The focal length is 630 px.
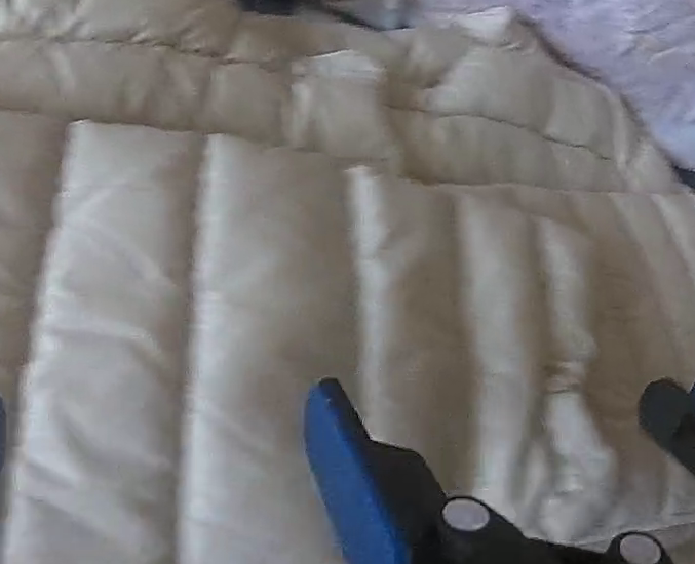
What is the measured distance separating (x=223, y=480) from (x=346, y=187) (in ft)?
0.33

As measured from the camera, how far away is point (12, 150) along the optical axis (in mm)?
169

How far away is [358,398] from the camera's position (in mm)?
172

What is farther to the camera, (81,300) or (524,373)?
(524,373)

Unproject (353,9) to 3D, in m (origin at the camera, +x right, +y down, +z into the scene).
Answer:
(0.010, -0.151, 0.334)

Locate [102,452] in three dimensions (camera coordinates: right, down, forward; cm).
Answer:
(-6.0, 4.5, 14.8)

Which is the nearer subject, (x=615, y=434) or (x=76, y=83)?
(x=76, y=83)

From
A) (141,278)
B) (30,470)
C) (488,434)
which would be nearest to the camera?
(30,470)

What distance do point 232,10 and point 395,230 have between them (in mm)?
129

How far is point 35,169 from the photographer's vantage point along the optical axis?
16.9 cm

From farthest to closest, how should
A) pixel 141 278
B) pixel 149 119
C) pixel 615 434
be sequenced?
pixel 615 434 > pixel 149 119 > pixel 141 278

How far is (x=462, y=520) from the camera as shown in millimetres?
84

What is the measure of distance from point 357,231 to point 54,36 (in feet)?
0.44

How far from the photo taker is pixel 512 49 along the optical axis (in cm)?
32.9

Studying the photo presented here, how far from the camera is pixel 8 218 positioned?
0.16 metres

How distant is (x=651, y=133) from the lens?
423mm

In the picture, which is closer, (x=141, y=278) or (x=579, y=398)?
(x=141, y=278)

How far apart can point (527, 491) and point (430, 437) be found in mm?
42

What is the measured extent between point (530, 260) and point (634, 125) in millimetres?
239

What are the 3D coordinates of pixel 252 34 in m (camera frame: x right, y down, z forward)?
(-0.037, -0.106, 0.254)

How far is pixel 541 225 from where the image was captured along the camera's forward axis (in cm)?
24.7

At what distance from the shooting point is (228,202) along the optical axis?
18.2 centimetres
